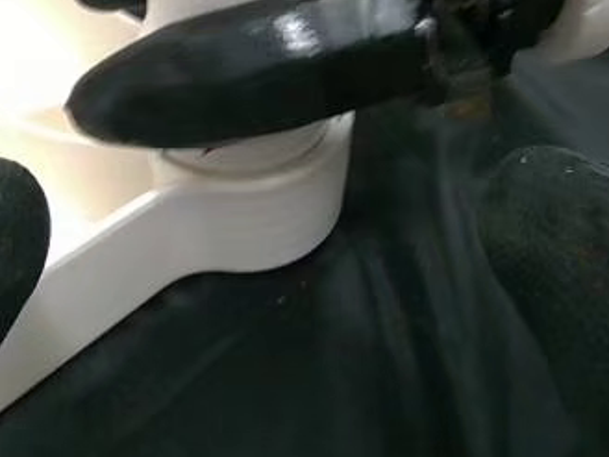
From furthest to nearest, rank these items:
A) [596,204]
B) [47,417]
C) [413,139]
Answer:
[413,139]
[47,417]
[596,204]

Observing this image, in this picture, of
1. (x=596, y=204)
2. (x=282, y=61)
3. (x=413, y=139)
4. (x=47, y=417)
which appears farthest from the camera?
(x=413, y=139)

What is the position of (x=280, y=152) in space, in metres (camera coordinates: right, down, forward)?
(-0.006, -0.018, 0.178)

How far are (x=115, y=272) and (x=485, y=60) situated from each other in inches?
3.76

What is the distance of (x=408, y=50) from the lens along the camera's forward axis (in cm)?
13.9

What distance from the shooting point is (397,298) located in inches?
7.60

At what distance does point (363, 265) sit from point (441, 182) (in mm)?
36

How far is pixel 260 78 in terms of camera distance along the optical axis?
0.440ft

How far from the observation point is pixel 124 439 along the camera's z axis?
169 mm

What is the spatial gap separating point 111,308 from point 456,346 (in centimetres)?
8.2

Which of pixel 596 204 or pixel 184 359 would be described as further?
pixel 184 359

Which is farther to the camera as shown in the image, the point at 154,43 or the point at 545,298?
the point at 154,43

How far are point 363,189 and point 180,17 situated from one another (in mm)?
83

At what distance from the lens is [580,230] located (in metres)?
0.08

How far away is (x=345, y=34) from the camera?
5.31 inches

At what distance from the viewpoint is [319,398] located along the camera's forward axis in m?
0.18

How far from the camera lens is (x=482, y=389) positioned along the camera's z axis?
179mm

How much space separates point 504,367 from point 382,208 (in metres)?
0.05

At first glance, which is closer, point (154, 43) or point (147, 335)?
point (154, 43)

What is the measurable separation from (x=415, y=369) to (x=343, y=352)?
17 mm

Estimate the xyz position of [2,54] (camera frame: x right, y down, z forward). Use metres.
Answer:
(-0.096, -0.055, 0.226)

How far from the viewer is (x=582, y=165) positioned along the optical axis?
8.8 centimetres

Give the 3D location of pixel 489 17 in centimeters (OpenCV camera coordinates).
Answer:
(3.5, -4.1, 14.7)
